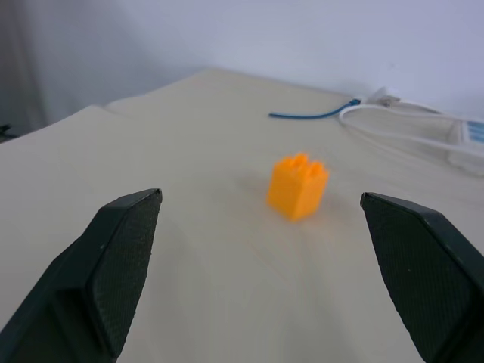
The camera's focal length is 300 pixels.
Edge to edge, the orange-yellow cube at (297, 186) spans 4.3 centimetres.
